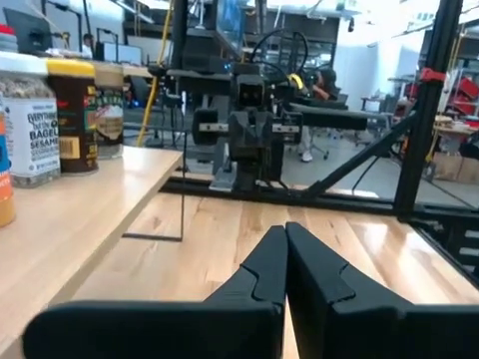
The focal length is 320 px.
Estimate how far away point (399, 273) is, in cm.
49.8
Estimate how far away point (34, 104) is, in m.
0.261
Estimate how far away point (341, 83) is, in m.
5.364
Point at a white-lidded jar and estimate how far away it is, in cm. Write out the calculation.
Location: (21, 69)
Edges: (18, 54), (41, 183)
Apparent span = √((41 - 18)² + (183 - 54)²) = 131 px
True span ≈ 10.7 cm
Depth = focal length · true span / apparent span = 320 · 10.7 / 131 = 26.1 cm
